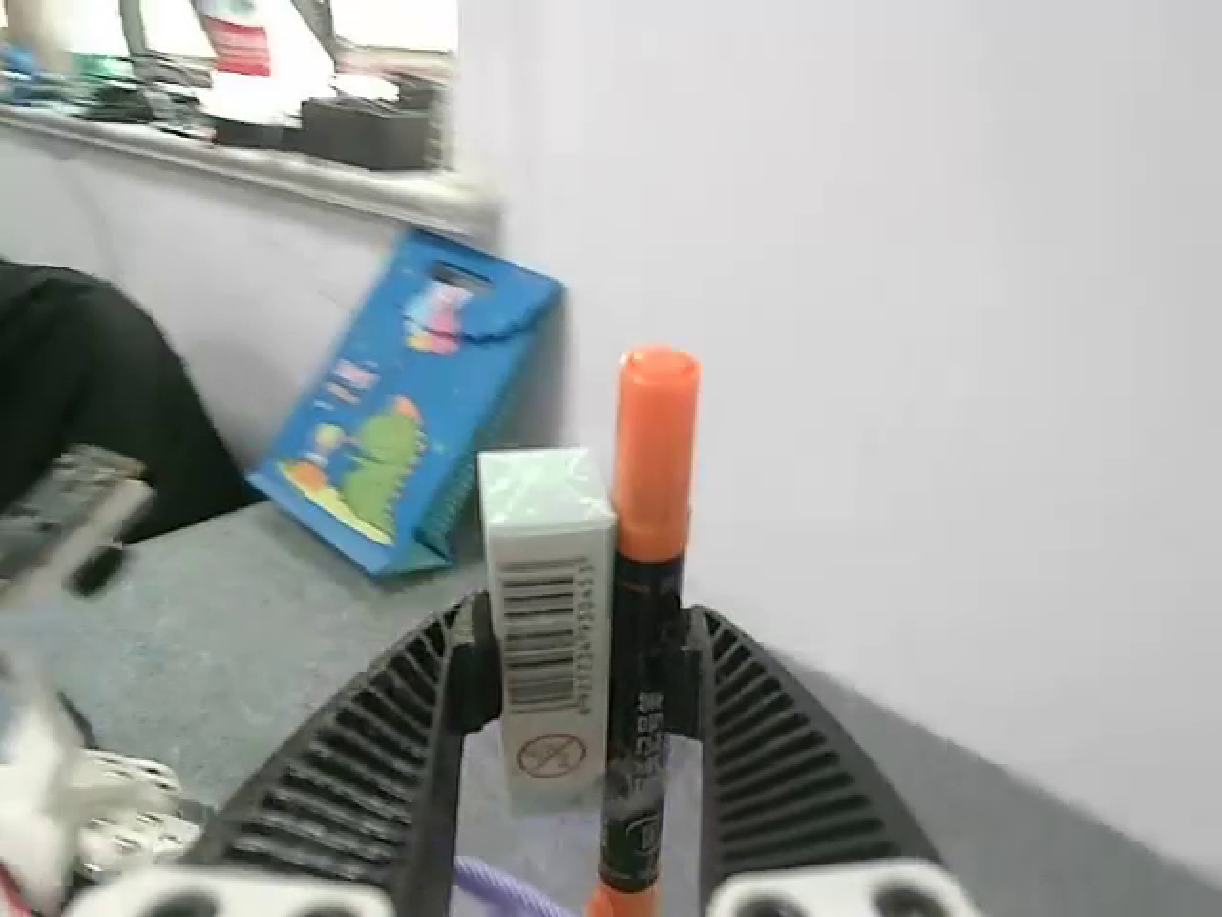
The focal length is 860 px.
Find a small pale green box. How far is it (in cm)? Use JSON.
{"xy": [545, 602], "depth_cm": 11.6}
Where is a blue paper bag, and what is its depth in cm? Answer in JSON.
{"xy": [411, 430], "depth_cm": 69.4}
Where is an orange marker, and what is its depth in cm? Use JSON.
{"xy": [648, 518], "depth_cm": 11.2}
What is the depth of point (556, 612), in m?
0.117
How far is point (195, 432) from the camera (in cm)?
91.8
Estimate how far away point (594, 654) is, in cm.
12.2
